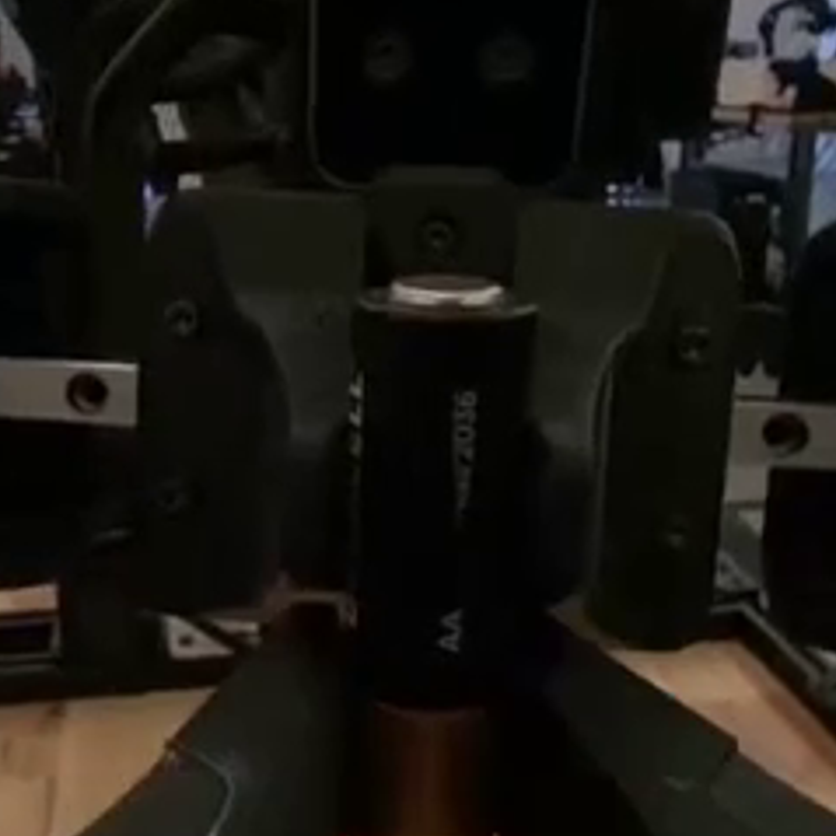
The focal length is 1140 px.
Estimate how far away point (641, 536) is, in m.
0.153
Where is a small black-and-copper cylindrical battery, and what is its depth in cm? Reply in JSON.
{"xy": [442, 330], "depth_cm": 8.4}
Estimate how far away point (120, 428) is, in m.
0.177
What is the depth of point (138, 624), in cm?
62.5
